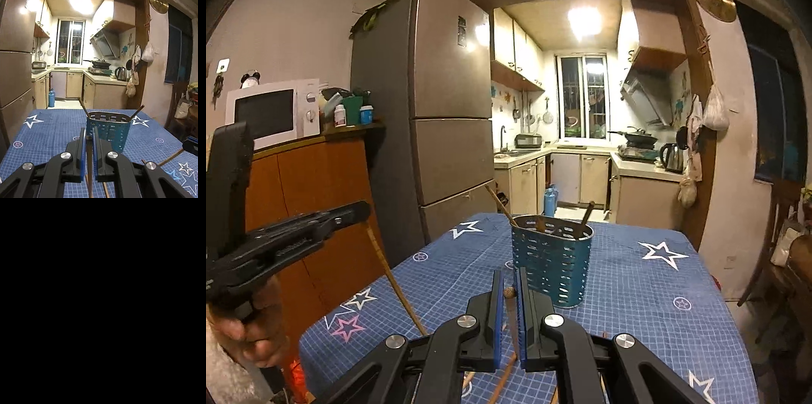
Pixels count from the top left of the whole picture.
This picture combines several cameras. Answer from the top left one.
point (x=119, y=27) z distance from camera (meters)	1.7
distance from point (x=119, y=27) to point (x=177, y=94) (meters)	1.4
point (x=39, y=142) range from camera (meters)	0.4
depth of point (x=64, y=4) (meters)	2.1
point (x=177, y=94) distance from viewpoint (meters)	1.7
